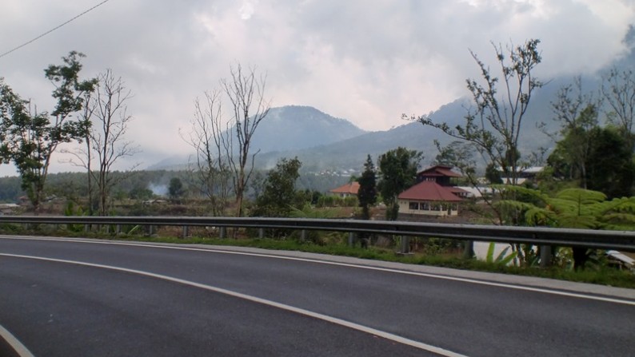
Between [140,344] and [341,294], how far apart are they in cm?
284

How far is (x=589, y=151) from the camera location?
121 ft

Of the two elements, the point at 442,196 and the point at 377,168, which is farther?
the point at 377,168

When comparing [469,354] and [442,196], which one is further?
[442,196]

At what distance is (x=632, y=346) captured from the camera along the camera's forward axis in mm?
4445

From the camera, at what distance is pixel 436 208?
4097 cm

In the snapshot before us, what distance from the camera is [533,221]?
10539mm

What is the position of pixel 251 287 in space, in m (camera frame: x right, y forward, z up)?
(-1.02, 7.39, -1.70)

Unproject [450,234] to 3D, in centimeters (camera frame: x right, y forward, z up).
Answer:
(262, 937, -110)

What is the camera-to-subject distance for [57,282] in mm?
8516

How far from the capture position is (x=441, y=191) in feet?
155

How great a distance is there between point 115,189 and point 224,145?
37.0 meters

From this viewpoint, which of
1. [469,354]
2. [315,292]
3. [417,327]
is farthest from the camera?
[315,292]

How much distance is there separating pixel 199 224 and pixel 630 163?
99.9 feet

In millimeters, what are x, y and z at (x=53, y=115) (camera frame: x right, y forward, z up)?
(-14660, 26484, 3515)

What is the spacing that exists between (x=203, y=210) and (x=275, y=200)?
25.9 ft

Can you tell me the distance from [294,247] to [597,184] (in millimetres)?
31470

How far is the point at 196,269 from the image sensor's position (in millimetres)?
9195

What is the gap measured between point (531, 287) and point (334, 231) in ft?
17.9

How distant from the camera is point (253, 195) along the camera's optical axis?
2695cm

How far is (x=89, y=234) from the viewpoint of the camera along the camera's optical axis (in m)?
18.2

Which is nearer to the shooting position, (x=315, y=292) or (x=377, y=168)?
(x=315, y=292)

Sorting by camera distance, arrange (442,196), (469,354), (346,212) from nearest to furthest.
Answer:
(469,354) < (346,212) < (442,196)
